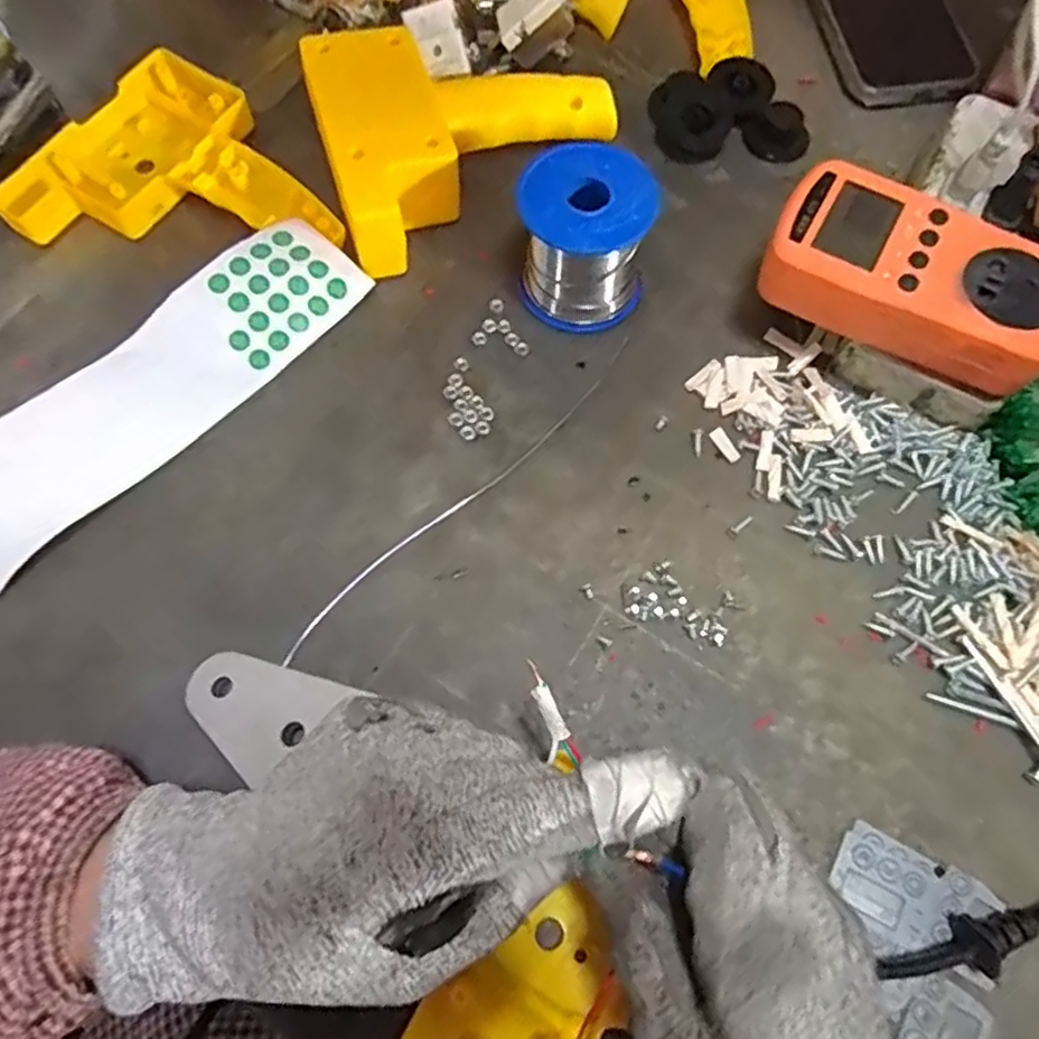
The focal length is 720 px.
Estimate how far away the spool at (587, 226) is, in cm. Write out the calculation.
Edges: (587, 142), (587, 333)
Physical span: about 9.2 cm
Apparent span = 333 - 142 = 191 px
Depth = focal length * physical span / apparent span = 720 * 9.2 / 191 = 34.7 cm
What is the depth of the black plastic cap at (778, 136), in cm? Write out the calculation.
Edges: (740, 132), (809, 132)
Physical span: about 4.0 cm
Apparent span = 809 - 740 = 69 px
Depth = focal length * physical span / apparent span = 720 * 4.0 / 69 = 41.7 cm
